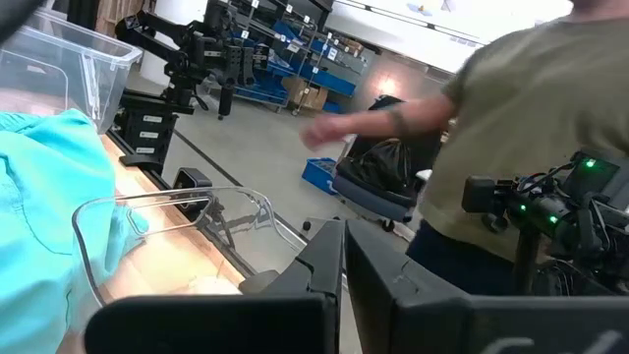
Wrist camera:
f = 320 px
Prompt: Robot, how far are your fingertips from the turquoise cloth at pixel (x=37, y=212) (millimetres)? Leave out the unit.
Response: 250

